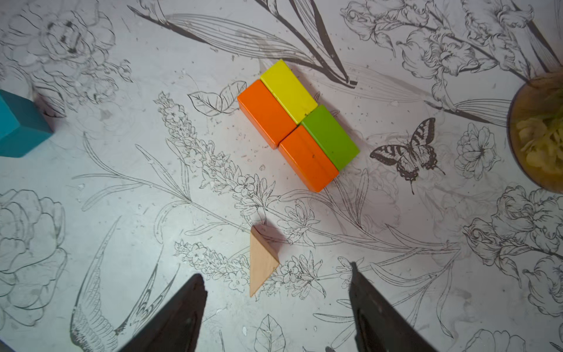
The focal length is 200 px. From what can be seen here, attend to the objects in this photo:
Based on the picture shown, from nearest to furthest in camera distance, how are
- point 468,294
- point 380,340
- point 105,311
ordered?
point 380,340 → point 105,311 → point 468,294

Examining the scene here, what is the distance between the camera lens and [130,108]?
218 mm

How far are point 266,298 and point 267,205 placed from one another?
94 mm

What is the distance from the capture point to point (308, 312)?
0.714ft

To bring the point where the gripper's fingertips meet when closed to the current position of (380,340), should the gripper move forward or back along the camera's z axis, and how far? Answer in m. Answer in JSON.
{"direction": "back", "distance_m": 0.025}

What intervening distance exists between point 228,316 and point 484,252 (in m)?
0.31

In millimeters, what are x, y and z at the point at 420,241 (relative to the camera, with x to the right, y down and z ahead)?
(168, 75, 231)

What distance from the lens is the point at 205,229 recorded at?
0.22 meters

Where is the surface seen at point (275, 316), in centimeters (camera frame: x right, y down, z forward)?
(-0.2, 14.6, 21.5)

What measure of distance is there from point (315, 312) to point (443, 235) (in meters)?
0.17

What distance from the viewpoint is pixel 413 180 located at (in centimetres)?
23.5

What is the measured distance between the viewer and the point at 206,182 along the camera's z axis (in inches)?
8.62

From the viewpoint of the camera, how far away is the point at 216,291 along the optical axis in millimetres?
213

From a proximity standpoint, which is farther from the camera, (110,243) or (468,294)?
(468,294)

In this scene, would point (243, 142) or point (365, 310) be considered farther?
point (243, 142)

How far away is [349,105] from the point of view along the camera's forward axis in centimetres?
23.5

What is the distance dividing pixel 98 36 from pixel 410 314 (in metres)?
0.46

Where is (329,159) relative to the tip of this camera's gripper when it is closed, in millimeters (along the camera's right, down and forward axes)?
(53, -63, 105)

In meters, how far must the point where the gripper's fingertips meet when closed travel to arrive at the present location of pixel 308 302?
0.15

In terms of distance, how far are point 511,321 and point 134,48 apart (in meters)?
0.53

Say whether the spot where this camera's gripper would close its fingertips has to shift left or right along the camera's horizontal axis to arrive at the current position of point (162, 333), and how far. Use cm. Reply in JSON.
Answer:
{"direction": "left", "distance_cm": 3.7}

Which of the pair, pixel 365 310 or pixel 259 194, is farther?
pixel 259 194

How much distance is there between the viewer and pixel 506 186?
24.2 cm

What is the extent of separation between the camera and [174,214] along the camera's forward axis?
0.21m

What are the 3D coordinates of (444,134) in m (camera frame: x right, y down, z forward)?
(0.205, -0.043, 0.241)

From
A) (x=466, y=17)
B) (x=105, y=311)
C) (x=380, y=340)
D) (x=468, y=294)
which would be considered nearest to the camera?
(x=380, y=340)

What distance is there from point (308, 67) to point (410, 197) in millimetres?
187
